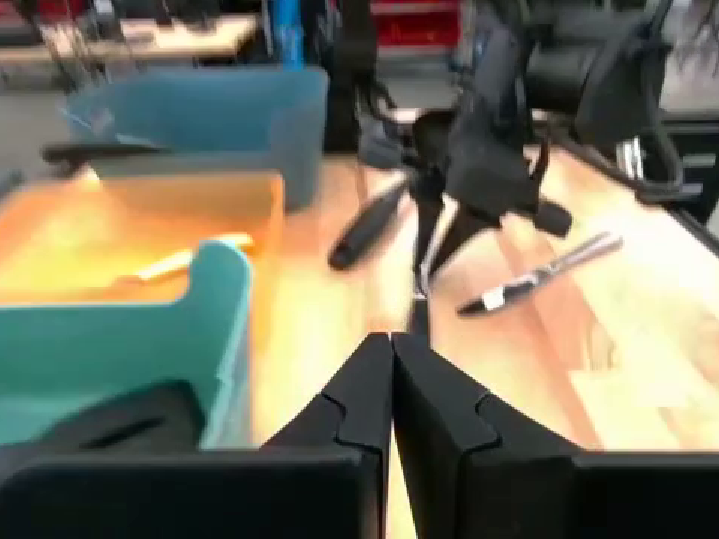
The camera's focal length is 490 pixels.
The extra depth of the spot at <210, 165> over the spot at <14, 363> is 18 centimetres.
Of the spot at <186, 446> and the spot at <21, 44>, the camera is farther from the spot at <21, 44>.
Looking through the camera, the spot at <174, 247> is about 49 centimetres away.
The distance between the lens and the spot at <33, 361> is 30 centimetres.
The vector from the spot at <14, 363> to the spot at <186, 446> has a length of 14 centimetres.
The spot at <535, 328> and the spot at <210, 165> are 34 centimetres apart.
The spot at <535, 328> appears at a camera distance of 38 centimetres.
